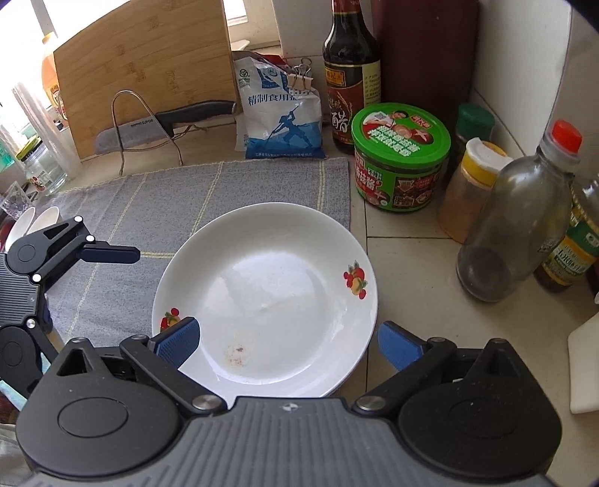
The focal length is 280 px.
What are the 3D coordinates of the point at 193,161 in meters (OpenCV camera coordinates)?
(-0.150, -0.146, 0.404)

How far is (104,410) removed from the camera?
4.3 cm

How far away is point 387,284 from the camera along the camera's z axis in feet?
0.785

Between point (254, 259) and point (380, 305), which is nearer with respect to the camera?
point (380, 305)

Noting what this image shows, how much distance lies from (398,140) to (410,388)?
0.777 ft

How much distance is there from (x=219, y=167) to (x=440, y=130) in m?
0.290

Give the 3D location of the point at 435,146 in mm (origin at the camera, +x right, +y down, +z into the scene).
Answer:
(137, -101, 223)

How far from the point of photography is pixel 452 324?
0.206 m

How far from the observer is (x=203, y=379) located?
188 millimetres

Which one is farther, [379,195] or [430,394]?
[379,195]

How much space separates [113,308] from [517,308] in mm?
425

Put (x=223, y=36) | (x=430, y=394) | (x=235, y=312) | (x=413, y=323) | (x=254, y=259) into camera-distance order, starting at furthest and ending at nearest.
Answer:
(x=223, y=36) > (x=254, y=259) > (x=235, y=312) > (x=413, y=323) > (x=430, y=394)

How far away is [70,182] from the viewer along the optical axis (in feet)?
1.627

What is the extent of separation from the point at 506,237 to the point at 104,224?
48.7 centimetres

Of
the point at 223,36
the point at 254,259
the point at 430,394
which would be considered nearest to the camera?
the point at 430,394

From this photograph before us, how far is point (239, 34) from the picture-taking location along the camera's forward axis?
15.37 inches

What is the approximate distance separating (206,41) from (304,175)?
0.248 meters

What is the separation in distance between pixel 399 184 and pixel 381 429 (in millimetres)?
241

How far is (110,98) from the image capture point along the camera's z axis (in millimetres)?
349

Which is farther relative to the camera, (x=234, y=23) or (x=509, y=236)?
(x=234, y=23)

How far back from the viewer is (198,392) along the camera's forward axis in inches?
2.25

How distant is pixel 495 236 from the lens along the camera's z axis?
0.546 feet

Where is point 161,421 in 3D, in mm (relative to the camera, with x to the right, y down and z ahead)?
(-25, 33, 44)
